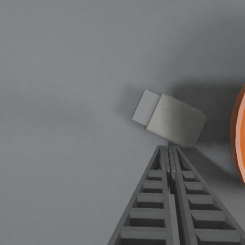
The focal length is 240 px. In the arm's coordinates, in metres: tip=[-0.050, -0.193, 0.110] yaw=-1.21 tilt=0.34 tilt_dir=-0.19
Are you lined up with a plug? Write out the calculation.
Plug: pixel (169, 118)
Spot straight below the gripper: (153, 144)
Gap right in the picture ≈ 0.007 m
Gap up in the picture ≈ 0.020 m
Picture right, in the arm's axes = (cos(yaw), sin(yaw)) = (cos(-1.21), sin(-1.21)) = (0.353, -0.936)
Picture up, in the arm's axes = (-sin(yaw), cos(yaw)) = (0.936, 0.353)
Move = gap right · picture right + gap up · picture up = 0.007 · (0.353, -0.936) + 0.020 · (0.936, 0.353) = (0.021, 0.001) m
New position = tip + move = (-0.050, -0.193) + (0.021, 0.001) = (-0.029, -0.192) m
Length of the move = √(0.021² + 0.001²) = 0.021 m
Lined up (within 0.02 m)? 0.021 ≥ 0.02, so no
